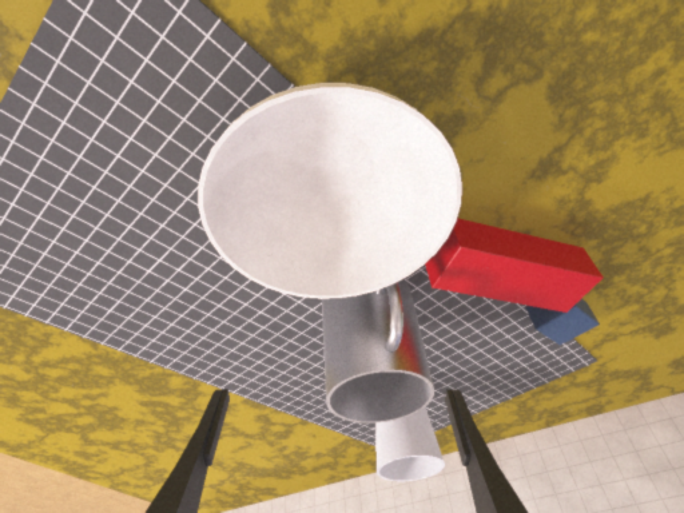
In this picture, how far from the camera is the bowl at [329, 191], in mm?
343 millimetres

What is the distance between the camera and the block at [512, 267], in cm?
36.6 centimetres

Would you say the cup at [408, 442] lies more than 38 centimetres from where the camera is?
yes

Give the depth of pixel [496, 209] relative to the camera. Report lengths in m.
0.375 metres

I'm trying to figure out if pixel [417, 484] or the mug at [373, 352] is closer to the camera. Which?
the mug at [373, 352]

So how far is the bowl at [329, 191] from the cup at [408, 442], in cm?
30.2 centimetres

